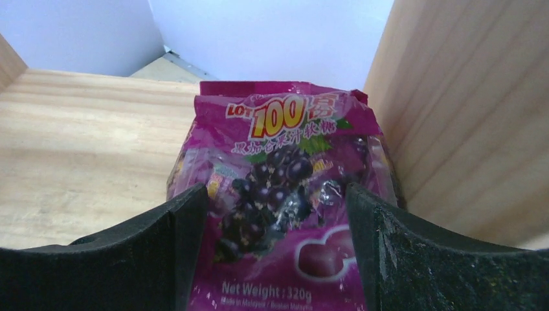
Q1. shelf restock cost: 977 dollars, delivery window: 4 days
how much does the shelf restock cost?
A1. the shelf restock costs 977 dollars.

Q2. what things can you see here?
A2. a candy packet, two gripper fingers, light wooden surfaces, a pale wall

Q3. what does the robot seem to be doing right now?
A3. it looks like the gripper is picking up or placing a packet of candy.

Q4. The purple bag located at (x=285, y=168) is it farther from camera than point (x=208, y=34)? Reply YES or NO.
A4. NO

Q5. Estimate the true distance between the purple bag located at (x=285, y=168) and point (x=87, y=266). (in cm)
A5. 11.3 centimeters

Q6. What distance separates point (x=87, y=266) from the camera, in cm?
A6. 5.6 centimeters

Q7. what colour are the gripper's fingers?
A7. the gripper's fingers are black.

